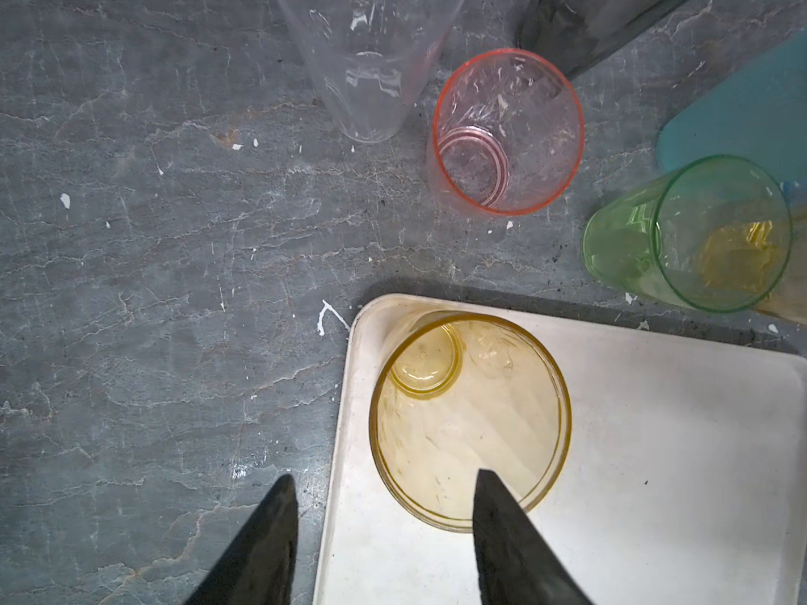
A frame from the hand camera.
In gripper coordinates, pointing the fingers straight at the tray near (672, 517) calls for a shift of 23.1 cm right and 20.7 cm down.
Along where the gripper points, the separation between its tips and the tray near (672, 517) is 13.2 cm.
